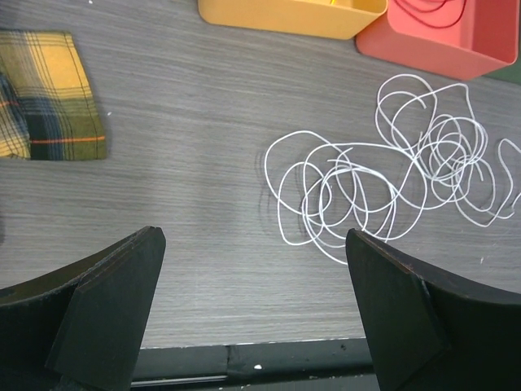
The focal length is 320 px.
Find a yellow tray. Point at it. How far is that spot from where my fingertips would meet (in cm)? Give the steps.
Where the fingertips would meet: at (254, 236), depth ≈ 14.9 cm
Yellow tray: at (339, 19), depth ≈ 31.8 cm
Forward = object depth - fingertip depth = 31.8 - 14.9 = 16.9 cm
Right of the fingertips ≈ 8.1 cm
Down from the fingertips ≈ -19.6 cm
Straight-line distance = √(forward² + right² + down²) = √(16.9² + 8.1² + (-19.6)²) = 27.1 cm
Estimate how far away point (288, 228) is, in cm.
34.3
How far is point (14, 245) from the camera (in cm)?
26.7
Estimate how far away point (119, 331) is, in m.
0.103
